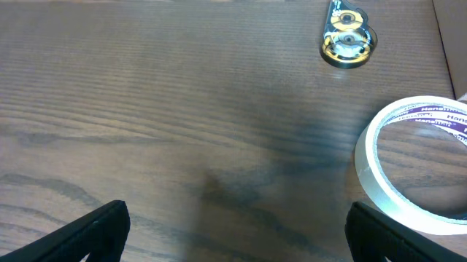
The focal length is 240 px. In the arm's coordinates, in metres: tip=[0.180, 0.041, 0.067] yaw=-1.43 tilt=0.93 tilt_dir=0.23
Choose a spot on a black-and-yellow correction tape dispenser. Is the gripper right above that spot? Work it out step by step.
Black-and-yellow correction tape dispenser: at (349, 36)
Spot straight below the gripper: (248, 229)
Offset right in the image ≈ 0.096 m
Offset up in the image ≈ 0.160 m
Image right, in the arm's axes = (cos(yaw), sin(yaw)) = (cos(-1.43), sin(-1.43)) = (0.140, -0.990)
Image up, in the arm's axes = (-sin(yaw), cos(yaw)) = (0.990, 0.140)
Move = offset right · image right + offset up · image up = 0.096 · (0.140, -0.990) + 0.160 · (0.990, 0.140) = (0.172, -0.073) m
New position = tip + move = (0.180, 0.041) + (0.172, -0.073) = (0.352, -0.032) m
Distance to move = √(0.172² + (-0.073)²) = 0.187 m
Lined up (within 0.02 m)? 0.187 ≥ 0.02, so no
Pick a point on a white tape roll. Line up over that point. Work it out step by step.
White tape roll: at (438, 111)
Spot straight below the gripper: (248, 229)
Offset right in the image ≈ 0.140 m
Offset up in the image ≈ 0.076 m
Image right, in the arm's axes = (cos(yaw), sin(yaw)) = (cos(-1.43), sin(-1.43)) = (0.140, -0.990)
Image up, in the arm's axes = (-sin(yaw), cos(yaw)) = (0.990, 0.140)
Move = offset right · image right + offset up · image up = 0.140 · (0.140, -0.990) + 0.076 · (0.990, 0.140) = (0.095, -0.128) m
New position = tip + move = (0.180, 0.041) + (0.095, -0.128) = (0.275, -0.087) m
Distance to move = √(0.095² + (-0.128)²) = 0.159 m
Lined up before moving (within 0.02 m)? 0.159 ≥ 0.02, so no
